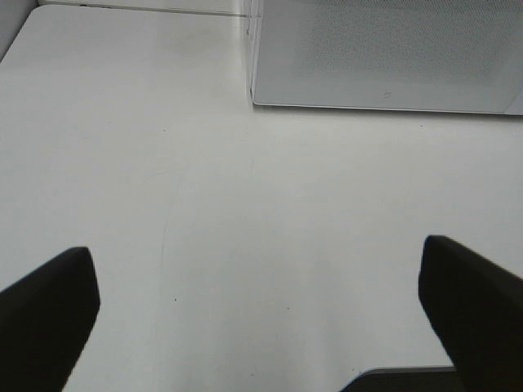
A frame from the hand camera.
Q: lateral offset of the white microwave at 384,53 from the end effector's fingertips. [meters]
right: 0.156 meters

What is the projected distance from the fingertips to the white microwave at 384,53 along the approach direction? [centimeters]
40.7 centimeters

